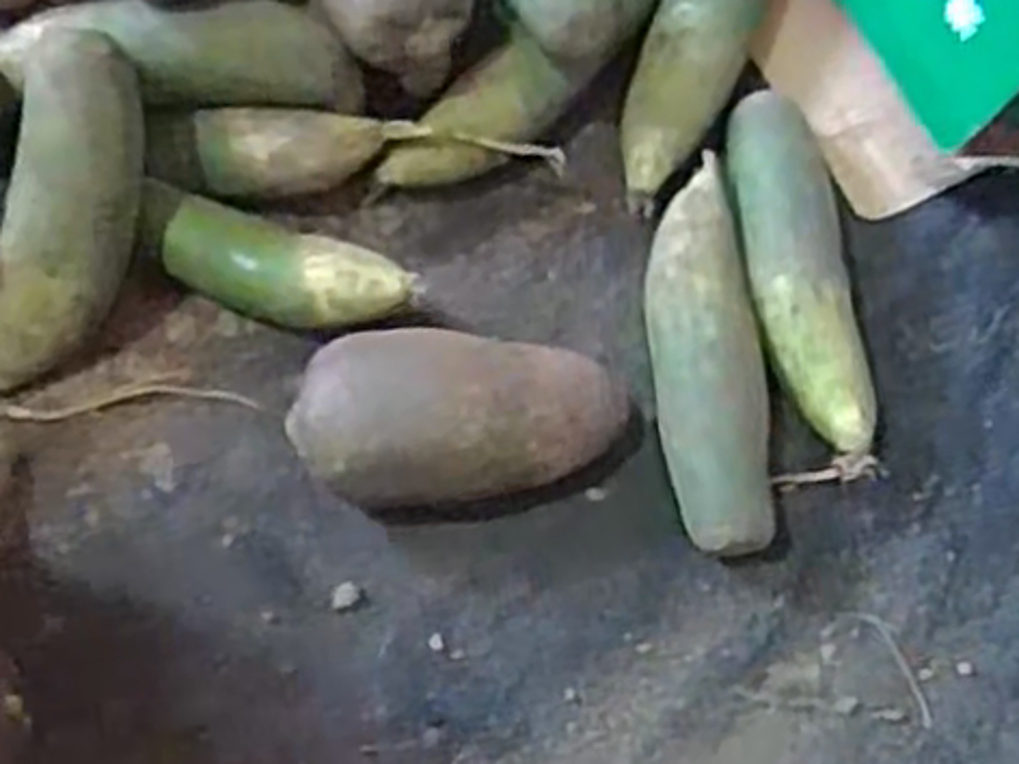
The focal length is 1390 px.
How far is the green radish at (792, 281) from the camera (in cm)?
74.9
